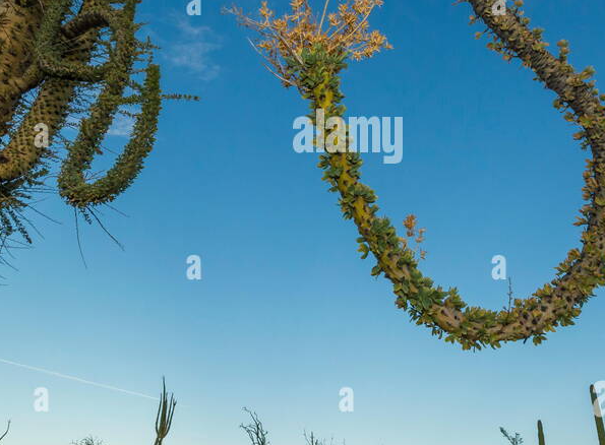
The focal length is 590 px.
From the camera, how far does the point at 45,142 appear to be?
7.73m

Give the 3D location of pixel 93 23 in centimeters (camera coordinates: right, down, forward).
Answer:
(-283, -276, 811)

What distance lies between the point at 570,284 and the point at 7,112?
23.4 ft

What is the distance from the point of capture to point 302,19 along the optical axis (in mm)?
3951

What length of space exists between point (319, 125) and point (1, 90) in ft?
19.7

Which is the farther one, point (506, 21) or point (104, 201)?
point (104, 201)

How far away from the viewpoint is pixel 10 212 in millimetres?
7639

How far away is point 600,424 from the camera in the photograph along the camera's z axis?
36.2 ft

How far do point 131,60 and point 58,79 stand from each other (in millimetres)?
1168

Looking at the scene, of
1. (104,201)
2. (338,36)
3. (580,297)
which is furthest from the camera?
(104,201)

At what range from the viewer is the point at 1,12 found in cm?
810

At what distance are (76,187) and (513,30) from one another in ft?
17.8

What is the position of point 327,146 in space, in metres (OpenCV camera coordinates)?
(0.15, -0.42, 3.15)

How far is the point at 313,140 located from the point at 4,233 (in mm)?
5834

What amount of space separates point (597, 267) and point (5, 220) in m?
6.95

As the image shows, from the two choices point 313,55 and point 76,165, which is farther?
point 76,165

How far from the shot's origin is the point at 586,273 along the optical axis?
313 centimetres

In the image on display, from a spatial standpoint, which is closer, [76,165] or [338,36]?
[338,36]

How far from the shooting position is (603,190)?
3.27m

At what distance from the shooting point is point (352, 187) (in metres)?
3.14

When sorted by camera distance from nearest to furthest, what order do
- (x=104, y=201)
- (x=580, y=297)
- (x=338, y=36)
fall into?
(x=580, y=297) < (x=338, y=36) < (x=104, y=201)

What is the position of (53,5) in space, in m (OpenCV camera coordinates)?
(-3.41, -3.04, 8.23)

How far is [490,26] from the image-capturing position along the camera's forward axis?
3678 mm
